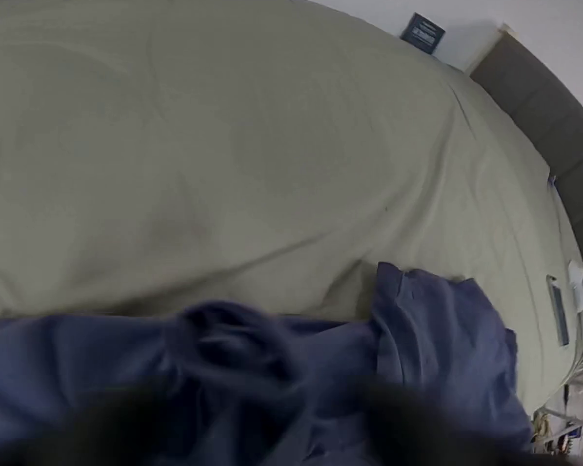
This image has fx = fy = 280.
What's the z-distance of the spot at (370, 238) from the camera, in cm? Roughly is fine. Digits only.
23
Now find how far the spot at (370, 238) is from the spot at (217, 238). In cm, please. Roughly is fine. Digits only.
13
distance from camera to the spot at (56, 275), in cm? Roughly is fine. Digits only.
13
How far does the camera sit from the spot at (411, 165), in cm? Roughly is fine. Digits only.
32
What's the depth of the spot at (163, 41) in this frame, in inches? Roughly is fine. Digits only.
11
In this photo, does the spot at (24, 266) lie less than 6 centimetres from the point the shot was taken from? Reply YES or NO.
NO
